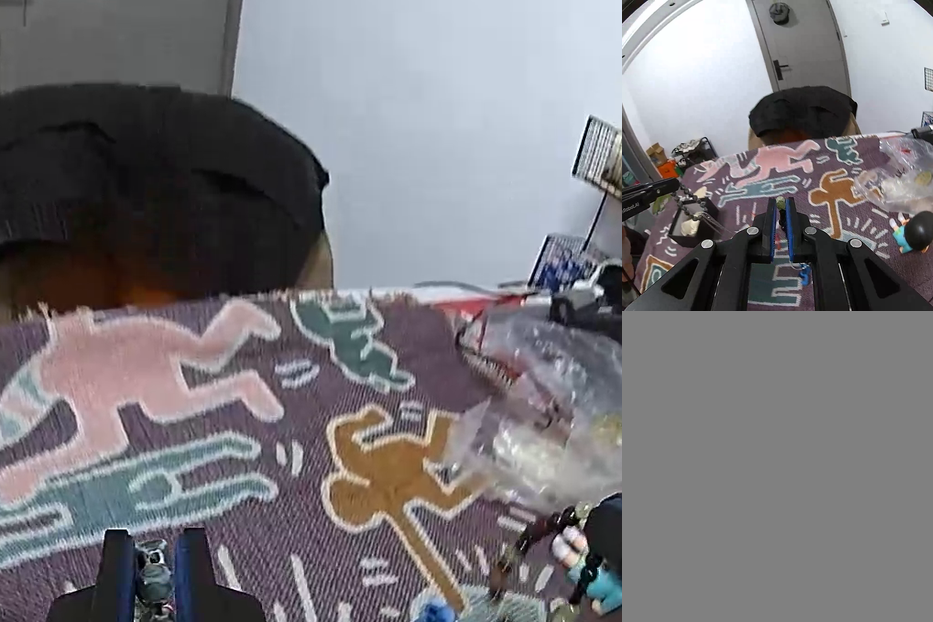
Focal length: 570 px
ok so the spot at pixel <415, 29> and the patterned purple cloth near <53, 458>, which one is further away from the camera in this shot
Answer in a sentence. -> For the spot at pixel <415, 29> versus the patterned purple cloth near <53, 458>, the deeper object is the spot at pixel <415, 29>.
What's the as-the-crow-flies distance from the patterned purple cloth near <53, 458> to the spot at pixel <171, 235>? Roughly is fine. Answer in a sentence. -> As the crow flies, the patterned purple cloth near <53, 458> to the spot at pixel <171, 235> is 14 inches.
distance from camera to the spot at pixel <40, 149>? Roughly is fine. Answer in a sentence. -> In camera coordinates, the spot at pixel <40, 149> has a depth of 22 inches.
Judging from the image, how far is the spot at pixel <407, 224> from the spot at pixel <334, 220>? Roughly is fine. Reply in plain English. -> Straight-line distance, the spot at pixel <407, 224> to the spot at pixel <334, 220>: 10 inches.
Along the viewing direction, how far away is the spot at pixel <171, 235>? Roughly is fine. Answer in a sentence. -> The distance between the camera and the spot at pixel <171, 235> comes out to 25 inches.
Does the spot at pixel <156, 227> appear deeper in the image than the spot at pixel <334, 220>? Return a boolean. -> false
